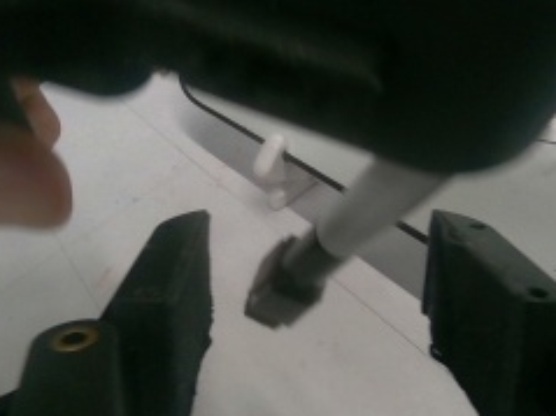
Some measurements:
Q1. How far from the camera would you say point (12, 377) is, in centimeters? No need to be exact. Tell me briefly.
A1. Roughly 23 cm.

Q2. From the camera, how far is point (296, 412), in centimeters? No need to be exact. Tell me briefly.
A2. It's 19 cm away.

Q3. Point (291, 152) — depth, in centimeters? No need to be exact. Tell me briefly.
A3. Approximately 24 cm.

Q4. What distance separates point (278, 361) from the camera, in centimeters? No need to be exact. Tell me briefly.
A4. 21 cm, roughly.

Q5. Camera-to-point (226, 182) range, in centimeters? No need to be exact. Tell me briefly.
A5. It's roughly 29 cm from the lens.

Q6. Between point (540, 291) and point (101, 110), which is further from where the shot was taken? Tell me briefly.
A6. Point (101, 110) is the more distant one.

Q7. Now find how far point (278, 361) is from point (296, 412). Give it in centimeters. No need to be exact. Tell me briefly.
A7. It's about 2 cm.

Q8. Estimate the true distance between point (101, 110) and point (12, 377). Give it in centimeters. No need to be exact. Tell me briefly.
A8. ~22 cm

